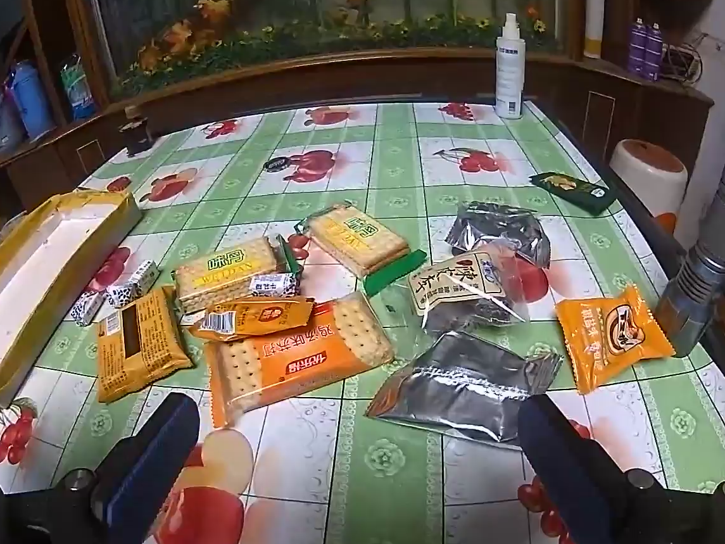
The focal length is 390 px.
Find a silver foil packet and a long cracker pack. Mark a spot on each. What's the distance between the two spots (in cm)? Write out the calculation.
Silver foil packet: at (466, 387), depth ≈ 20.6 cm
Long cracker pack: at (344, 341), depth ≈ 24.4 cm
Offset across the image ≈ 7.2 cm
Depth offset = 24.4 - 20.6 = 3.8 cm
Total distance = √(offset across the image² + depth offset²) = √(7.2² + 3.8²) = 8.1 cm
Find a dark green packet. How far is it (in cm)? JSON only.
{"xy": [586, 196], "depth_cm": 35.1}
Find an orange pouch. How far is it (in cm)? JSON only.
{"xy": [607, 333], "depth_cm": 22.3}
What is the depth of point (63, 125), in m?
1.23
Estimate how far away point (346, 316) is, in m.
0.26
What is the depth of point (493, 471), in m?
0.19
